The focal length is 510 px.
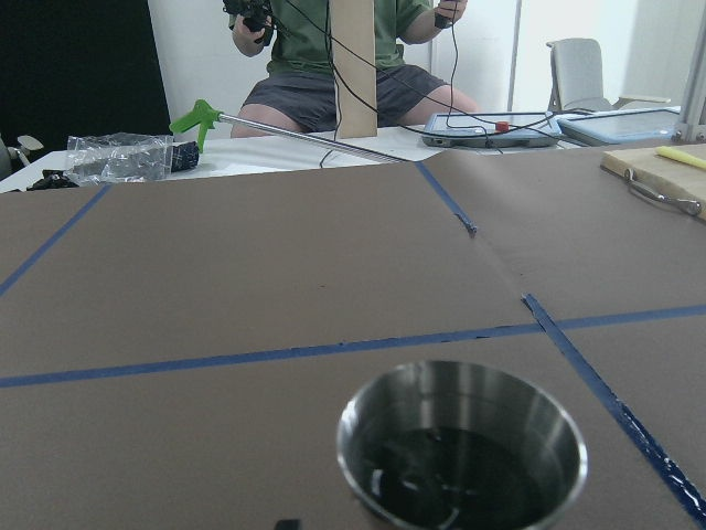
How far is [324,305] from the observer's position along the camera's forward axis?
37.1 centimetres

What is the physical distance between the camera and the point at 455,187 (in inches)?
23.00

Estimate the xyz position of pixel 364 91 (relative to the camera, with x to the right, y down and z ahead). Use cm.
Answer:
(2.7, -41.8, 121.7)

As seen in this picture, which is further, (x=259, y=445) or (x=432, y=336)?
(x=432, y=336)

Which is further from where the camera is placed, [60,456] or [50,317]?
[50,317]

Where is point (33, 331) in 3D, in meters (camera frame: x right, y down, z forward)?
(-0.225, 0.046, 0.360)

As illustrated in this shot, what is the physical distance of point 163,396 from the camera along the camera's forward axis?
11.52 inches

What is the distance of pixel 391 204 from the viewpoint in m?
0.55

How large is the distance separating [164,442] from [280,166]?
885 mm

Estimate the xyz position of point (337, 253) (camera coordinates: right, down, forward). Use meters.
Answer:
(-0.014, -0.012, 0.446)

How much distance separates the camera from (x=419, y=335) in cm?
33.3

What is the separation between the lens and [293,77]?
4.903 ft

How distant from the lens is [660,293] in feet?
1.19

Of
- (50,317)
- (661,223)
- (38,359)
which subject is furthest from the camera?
(661,223)

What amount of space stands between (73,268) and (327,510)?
1.115 ft

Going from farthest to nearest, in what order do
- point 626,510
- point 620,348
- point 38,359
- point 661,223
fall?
point 661,223 → point 38,359 → point 620,348 → point 626,510

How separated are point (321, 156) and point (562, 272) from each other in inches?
31.55

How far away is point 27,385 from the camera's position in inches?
12.09

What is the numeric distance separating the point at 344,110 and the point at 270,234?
2.695ft

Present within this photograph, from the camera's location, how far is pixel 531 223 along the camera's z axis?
48.2 cm

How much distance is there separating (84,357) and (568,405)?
0.964 ft

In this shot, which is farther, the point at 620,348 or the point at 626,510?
the point at 620,348
